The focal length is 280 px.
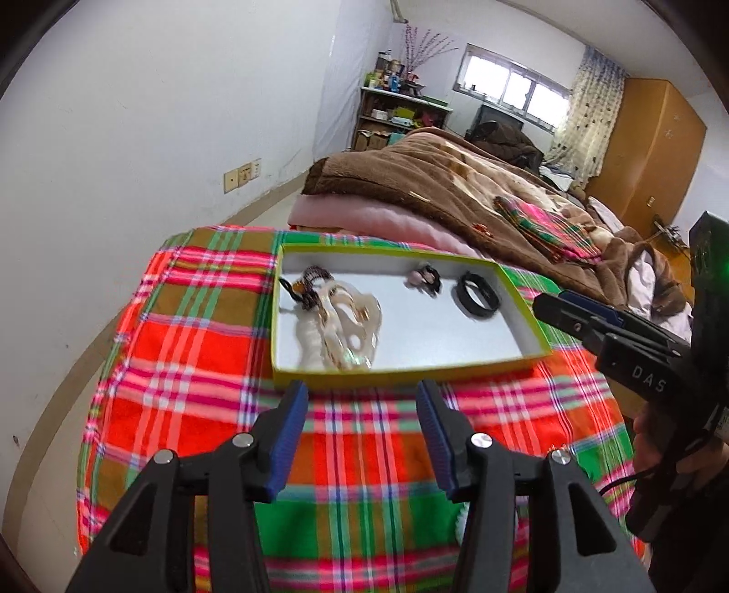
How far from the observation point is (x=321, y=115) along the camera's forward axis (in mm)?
1383

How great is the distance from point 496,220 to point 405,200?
30.1 cm

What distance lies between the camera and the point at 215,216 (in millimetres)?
987

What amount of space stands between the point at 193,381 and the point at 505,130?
2.472 meters

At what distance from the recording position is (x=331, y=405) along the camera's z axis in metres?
0.205

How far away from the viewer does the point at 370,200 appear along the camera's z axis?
476 millimetres

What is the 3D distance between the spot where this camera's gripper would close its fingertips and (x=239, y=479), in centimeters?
7.7

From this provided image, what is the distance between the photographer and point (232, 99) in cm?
73.0

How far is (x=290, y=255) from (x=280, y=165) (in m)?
1.266

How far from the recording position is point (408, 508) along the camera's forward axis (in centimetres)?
16.1

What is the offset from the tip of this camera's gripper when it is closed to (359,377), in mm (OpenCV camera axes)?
(-1, 11, 70)

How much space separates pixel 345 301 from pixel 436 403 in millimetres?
155

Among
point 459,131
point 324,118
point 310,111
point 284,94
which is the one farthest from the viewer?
point 459,131

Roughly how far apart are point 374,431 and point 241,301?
0.170 metres

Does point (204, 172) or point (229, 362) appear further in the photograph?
point (204, 172)

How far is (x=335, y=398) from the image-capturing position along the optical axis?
0.210 metres

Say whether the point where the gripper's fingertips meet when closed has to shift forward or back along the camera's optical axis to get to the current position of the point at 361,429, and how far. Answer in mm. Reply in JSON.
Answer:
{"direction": "forward", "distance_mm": 66}

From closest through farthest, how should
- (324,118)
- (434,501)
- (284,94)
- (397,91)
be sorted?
(434,501)
(284,94)
(324,118)
(397,91)

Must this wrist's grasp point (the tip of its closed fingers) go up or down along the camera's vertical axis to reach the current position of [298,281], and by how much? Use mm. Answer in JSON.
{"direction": "up", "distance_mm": 69}

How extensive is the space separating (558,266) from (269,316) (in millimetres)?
664

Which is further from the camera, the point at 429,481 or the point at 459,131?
the point at 459,131

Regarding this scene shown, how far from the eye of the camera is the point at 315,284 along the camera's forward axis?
0.290 m

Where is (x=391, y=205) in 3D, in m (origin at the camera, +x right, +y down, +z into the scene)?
(0.055, -0.196, 0.475)

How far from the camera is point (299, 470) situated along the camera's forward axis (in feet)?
0.549

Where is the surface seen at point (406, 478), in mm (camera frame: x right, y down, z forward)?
(33, 118, 176)

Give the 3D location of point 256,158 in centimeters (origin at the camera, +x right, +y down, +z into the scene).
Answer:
(-46.9, -70.2, 105.8)

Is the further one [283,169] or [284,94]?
[283,169]
